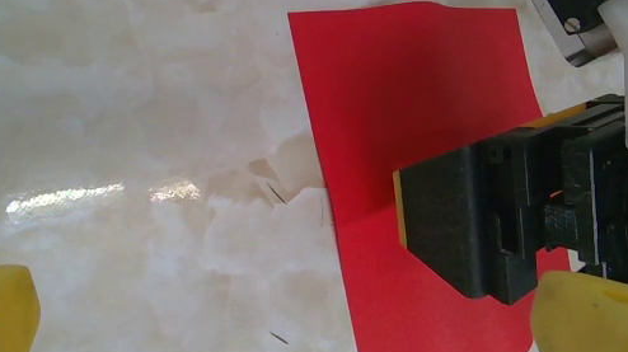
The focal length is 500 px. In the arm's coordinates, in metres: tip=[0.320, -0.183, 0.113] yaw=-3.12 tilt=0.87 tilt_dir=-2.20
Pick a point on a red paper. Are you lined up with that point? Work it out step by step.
Red paper: at (409, 81)
Where the gripper would land if lowered straight down: (118, 254)
Error right in the image ≈ 0.145 m
Error up in the image ≈ 0.083 m
Image right, in the arm's axes = (cos(yaw), sin(yaw)) = (cos(-3.12), sin(-3.12)) = (-1.000, -0.022)
Image up, in the arm's axes = (-sin(yaw), cos(yaw)) = (0.022, -1.000)
Move = error right * image right + error up * image up = 0.145 * (-1.000, -0.022) + 0.083 * (0.022, -1.000) = (-0.143, -0.086) m
Goal = tip + move = (0.320, -0.183) + (-0.143, -0.086) = (0.177, -0.269) m
Distance to move = sqrt((-0.143)^2 + (-0.086)^2) = 0.167 m
Lined up (within 0.02 m)? 0.167 >= 0.02, so no
